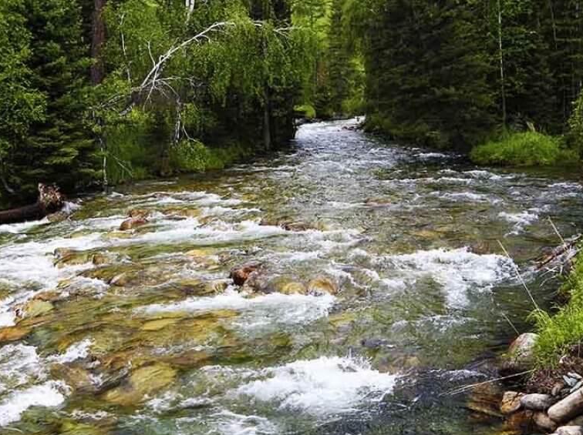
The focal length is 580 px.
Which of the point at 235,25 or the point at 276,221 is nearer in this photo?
the point at 276,221

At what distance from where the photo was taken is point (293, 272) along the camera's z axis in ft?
33.8

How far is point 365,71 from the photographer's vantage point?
41503 millimetres

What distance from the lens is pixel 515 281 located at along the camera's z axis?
9901mm

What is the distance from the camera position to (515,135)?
85.8ft

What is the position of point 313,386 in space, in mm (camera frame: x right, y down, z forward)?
(233, 1925, 6641)

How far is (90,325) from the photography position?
819 centimetres

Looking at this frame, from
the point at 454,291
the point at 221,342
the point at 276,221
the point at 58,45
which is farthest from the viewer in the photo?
the point at 58,45

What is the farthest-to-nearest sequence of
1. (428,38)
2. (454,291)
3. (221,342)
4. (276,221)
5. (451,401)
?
(428,38) → (276,221) → (454,291) → (221,342) → (451,401)

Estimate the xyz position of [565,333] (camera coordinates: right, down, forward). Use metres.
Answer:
(2.82, 1.21, 6.38)

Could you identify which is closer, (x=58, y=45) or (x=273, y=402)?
(x=273, y=402)

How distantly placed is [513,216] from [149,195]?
449 inches

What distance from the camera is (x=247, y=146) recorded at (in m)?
31.3

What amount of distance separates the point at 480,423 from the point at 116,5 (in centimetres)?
2153

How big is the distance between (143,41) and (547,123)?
18.7 m

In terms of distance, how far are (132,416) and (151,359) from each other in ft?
4.14

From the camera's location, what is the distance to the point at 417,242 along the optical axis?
12.4m

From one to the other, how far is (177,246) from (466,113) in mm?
18415

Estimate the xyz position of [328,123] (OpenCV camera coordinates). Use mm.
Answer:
(3581, -9370, 57884)

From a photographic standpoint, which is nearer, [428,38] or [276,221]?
[276,221]

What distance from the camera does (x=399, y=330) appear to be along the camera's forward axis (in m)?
8.04

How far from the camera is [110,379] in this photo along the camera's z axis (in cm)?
667

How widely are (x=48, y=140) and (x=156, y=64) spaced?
20.6 feet
